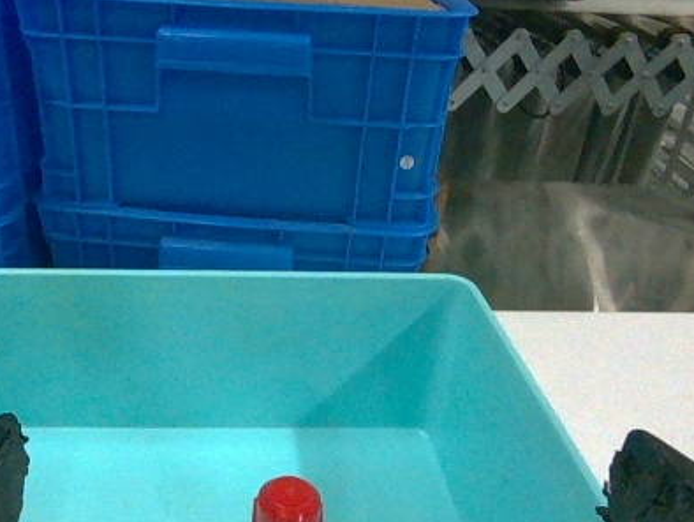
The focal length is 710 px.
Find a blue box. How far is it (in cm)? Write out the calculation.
Position in the image: (88, 237)
Endpoints: (44, 233), (424, 257)
Apparent size = √((424 - 44)² + (257 - 233)²) = 381 px
Actual size ≈ 29.7 cm
Depth = focal length · actual size / apparent size = 710 · 29.7 / 381 = 55.3 cm
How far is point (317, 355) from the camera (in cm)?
38.3
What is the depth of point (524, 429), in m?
0.285
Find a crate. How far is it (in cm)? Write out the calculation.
Position in the image: (185, 104)
Endpoints: (36, 76), (449, 92)
Apparent size = √((449 - 36)² + (92 - 76)²) = 413 px
Actual size ≈ 29.0 cm
Depth = focal length · actual size / apparent size = 710 · 29.0 / 413 = 49.9 cm
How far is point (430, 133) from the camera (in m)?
0.506
